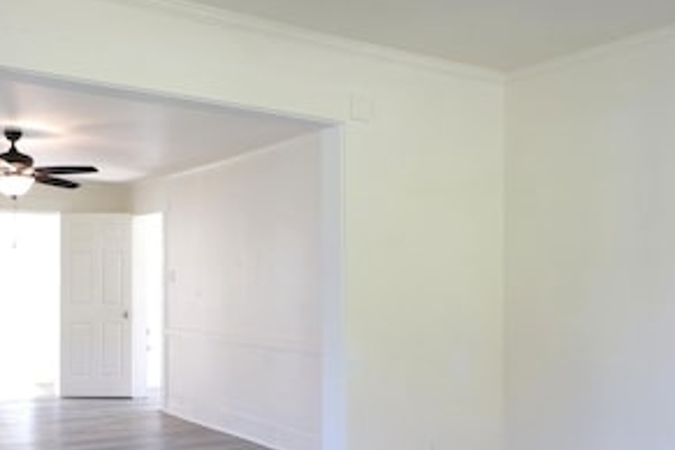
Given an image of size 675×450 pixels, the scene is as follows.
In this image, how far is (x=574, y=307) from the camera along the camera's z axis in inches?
162

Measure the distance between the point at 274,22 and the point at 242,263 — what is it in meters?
3.55

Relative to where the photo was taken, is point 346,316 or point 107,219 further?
point 107,219

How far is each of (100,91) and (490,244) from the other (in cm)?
243

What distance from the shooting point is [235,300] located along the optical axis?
22.4 feet

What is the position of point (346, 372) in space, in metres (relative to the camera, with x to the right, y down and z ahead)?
(0.04, 0.75, 3.70)

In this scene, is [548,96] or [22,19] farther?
[548,96]

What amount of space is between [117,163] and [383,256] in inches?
161

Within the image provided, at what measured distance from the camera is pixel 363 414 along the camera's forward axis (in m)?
3.73

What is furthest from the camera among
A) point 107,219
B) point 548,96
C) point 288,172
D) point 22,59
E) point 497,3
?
point 107,219

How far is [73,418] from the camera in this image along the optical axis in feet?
23.0

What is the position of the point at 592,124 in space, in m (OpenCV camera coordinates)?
(1.28, -0.50, 4.12)

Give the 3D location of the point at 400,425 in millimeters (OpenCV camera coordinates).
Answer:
(318, 1067, 3888)

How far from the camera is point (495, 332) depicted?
14.4ft

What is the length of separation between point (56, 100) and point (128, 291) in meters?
4.42

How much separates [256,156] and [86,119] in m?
1.84

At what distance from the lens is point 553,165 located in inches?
168

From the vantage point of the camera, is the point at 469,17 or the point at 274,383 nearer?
the point at 469,17

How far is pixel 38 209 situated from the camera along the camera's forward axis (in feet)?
27.0

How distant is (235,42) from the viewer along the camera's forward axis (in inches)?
133

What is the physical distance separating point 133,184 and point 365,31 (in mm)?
5738

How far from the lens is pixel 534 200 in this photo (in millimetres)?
4349

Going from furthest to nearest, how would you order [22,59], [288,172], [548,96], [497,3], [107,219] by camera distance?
[107,219]
[288,172]
[548,96]
[497,3]
[22,59]
